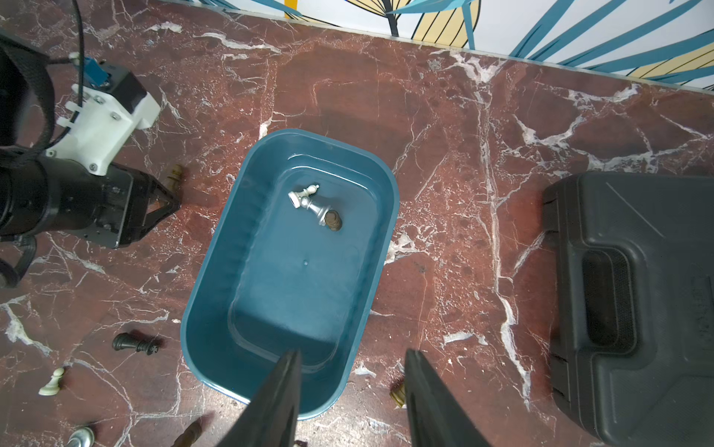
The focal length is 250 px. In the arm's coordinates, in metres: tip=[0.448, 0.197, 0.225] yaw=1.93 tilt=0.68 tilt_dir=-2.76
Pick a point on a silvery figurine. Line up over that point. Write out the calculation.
Silvery figurine: pixel (314, 209)
Where the gripper would land: (354, 307)
Error right in the image ≈ -0.049 m
Error up in the image ≈ 0.107 m
Image right, in the arm's axes = (cos(yaw), sin(yaw)) = (cos(1.93), sin(1.93)) = (-0.352, 0.936)
Image up, in the arm's axes = (-sin(yaw), cos(yaw)) = (-0.936, -0.352)
Move = error right × image right + error up × image up = -0.049 × (-0.352, 0.936) + 0.107 × (-0.936, -0.352) = (-0.083, -0.084) m
New position = tip + move = (0.448, 0.197) + (-0.083, -0.084) = (0.365, 0.113) m
Length of the move = √((-0.083)² + (-0.084)²) = 0.118 m
Lined up already (within 0.02 m)? 0.118 ≥ 0.02, so no
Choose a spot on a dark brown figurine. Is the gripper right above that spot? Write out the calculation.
Dark brown figurine: pixel (333, 221)
Where the gripper would land: (354, 307)
Error right in the image ≈ -0.025 m
Error up in the image ≈ 0.090 m
Image right, in the arm's axes = (cos(yaw), sin(yaw)) = (cos(1.93), sin(1.93)) = (-0.352, 0.936)
Image up, in the arm's axes = (-sin(yaw), cos(yaw)) = (-0.936, -0.352)
Move = error right × image right + error up × image up = -0.025 × (-0.352, 0.936) + 0.090 × (-0.936, -0.352) = (-0.075, -0.055) m
New position = tip + move = (0.448, 0.197) + (-0.075, -0.055) = (0.373, 0.142) m
Length of the move = √((-0.075)² + (-0.055)²) = 0.093 m
Lined up (within 0.02 m)? 0.093 ≥ 0.02, so no
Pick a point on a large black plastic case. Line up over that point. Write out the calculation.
Large black plastic case: pixel (637, 309)
Where the gripper would land: (354, 307)
Error right in the image ≈ 0.260 m
Error up in the image ≈ 0.006 m
Image right, in the arm's axes = (cos(yaw), sin(yaw)) = (cos(1.93), sin(1.93)) = (-0.352, 0.936)
Image up, in the arm's axes = (-sin(yaw), cos(yaw)) = (-0.936, -0.352)
Move = error right × image right + error up × image up = 0.260 × (-0.352, 0.936) + 0.006 × (-0.936, -0.352) = (-0.097, 0.241) m
New position = tip + move = (0.448, 0.197) + (-0.097, 0.241) = (0.351, 0.438) m
Length of the move = √((-0.097)² + 0.241²) = 0.260 m
Lined up already (within 0.02 m)? 0.260 ≥ 0.02, so no
